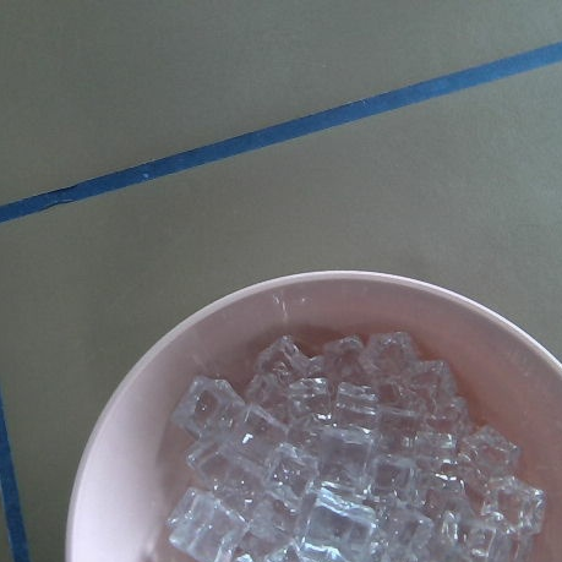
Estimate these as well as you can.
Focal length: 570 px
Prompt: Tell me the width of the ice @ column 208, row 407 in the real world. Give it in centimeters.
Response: 2.5 cm

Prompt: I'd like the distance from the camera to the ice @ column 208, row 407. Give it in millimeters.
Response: 264 mm

